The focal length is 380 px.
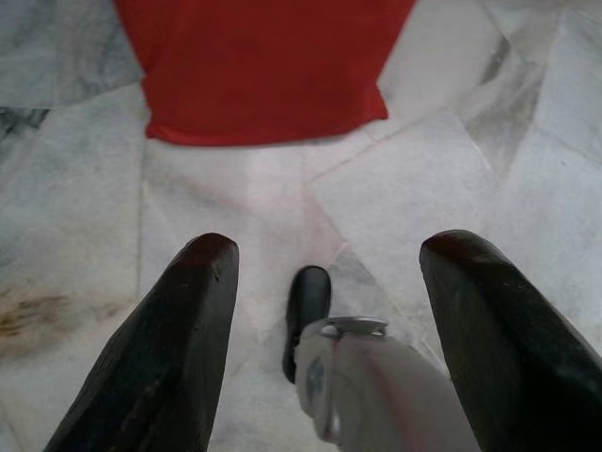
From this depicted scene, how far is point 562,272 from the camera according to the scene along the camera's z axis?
2.229 ft

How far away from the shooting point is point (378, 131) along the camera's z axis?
645mm

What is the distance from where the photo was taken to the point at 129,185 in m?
0.60

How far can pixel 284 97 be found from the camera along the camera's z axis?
0.51 meters

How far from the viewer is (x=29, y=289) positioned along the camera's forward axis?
59.3 cm

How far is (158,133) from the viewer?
58.0 centimetres

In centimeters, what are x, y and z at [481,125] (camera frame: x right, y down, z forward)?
(31.5, -18.2, 66.9)

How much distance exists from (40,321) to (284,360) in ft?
1.27

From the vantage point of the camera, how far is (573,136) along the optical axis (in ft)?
2.26

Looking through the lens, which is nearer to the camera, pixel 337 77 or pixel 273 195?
pixel 337 77

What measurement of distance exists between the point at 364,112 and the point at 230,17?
10.61 inches

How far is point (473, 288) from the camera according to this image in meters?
0.07

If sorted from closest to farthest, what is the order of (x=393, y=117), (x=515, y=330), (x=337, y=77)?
(x=515, y=330) < (x=337, y=77) < (x=393, y=117)

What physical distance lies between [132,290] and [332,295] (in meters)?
0.32

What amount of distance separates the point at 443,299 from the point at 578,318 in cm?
76.4

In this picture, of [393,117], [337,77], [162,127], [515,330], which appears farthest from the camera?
[393,117]

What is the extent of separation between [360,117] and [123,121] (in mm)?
377

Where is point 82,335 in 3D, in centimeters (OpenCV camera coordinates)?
(-34.8, 16.9, 59.9)

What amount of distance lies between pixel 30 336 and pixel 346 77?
610 mm

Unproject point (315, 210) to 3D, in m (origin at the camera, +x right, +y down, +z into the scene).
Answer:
(0.021, -0.029, 0.632)

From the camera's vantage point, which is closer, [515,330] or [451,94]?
[515,330]

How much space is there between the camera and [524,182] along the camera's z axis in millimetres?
676

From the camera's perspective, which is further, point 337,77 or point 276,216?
point 276,216
